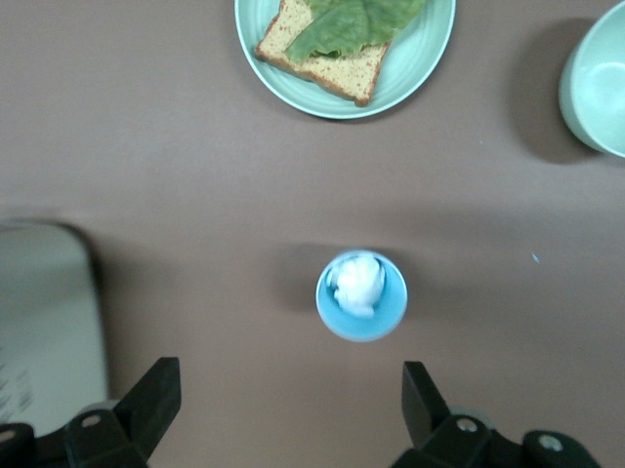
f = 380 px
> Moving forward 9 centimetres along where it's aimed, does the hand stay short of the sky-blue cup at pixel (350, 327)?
yes
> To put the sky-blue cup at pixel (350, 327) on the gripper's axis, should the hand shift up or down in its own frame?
Go down.
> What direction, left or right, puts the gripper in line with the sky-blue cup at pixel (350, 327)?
Right, I think.
